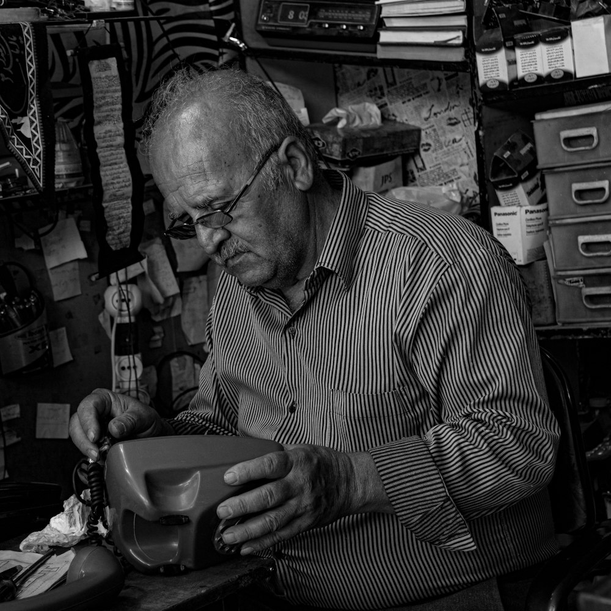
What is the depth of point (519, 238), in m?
2.348
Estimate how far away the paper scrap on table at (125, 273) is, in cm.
268.8
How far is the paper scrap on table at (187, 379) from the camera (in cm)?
295.1
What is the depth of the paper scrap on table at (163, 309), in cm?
289.6
